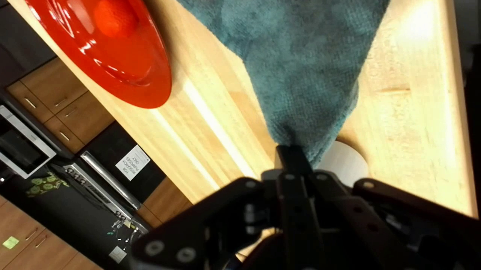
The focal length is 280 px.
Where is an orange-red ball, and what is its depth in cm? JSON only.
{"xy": [114, 18], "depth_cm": 28.2}
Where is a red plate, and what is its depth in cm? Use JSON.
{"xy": [150, 86], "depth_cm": 38.1}
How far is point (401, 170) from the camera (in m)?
0.272
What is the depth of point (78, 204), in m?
2.730
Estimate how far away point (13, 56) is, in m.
2.054
